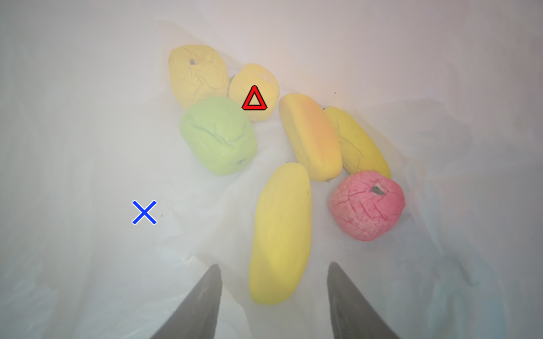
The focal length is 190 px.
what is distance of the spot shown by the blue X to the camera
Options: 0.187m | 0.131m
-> 0.187m
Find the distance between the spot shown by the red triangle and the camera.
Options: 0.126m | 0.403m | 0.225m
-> 0.225m
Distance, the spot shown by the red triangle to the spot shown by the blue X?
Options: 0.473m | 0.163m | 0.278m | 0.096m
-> 0.163m
